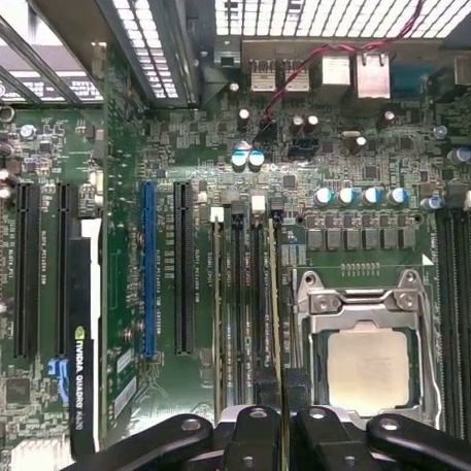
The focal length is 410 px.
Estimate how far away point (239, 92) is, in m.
0.225
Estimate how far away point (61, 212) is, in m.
0.210
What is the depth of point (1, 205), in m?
0.215
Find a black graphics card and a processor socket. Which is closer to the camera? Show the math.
Black graphics card: pixel (80, 316), depth ≈ 14.8 cm
Processor socket: pixel (369, 363), depth ≈ 21.4 cm
Compare the depths: 14.8 < 21.4
Answer: black graphics card
